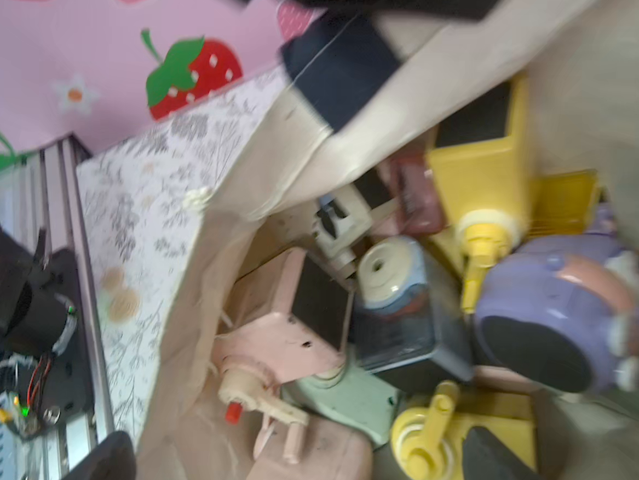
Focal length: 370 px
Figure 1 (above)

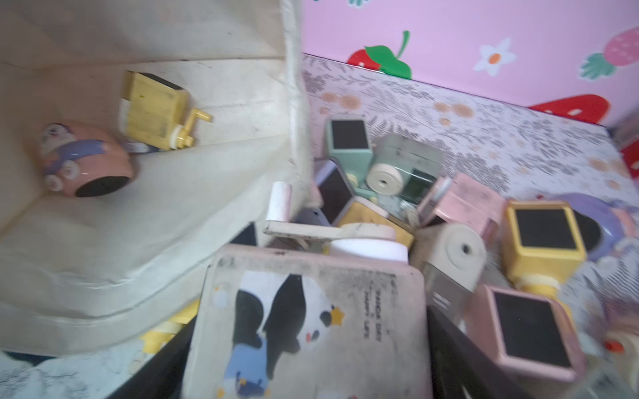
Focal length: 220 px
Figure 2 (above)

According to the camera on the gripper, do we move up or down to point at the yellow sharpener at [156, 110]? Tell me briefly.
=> In the picture, up.
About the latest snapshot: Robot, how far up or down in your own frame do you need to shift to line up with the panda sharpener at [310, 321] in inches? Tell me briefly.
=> Just 1.1 inches up.
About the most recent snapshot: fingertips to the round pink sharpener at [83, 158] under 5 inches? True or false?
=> False.
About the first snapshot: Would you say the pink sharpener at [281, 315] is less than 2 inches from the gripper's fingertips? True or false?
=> False.
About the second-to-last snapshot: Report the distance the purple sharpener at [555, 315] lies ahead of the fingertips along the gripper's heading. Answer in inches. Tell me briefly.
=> About 3.3 inches along the axis.
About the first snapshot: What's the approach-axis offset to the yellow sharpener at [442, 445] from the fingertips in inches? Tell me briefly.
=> Around 3.4 inches to go.
